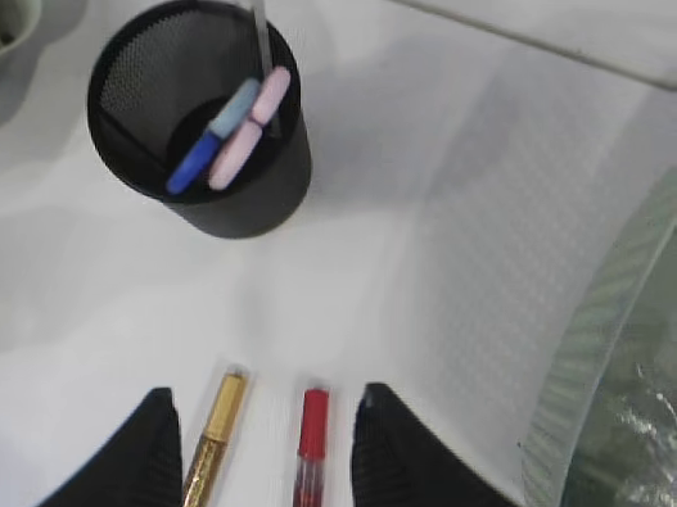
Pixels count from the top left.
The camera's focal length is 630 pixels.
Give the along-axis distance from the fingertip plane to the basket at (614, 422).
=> 125 mm.
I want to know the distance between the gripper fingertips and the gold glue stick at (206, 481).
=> 209 mm.
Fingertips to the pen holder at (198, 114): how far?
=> 234 mm.
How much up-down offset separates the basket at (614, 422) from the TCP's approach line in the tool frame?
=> 105 mm down.
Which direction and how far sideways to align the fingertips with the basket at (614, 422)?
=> 159 mm right.
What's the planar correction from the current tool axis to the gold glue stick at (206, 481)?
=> 26 mm left; 151 mm down.
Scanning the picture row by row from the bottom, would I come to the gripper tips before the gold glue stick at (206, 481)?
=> No.
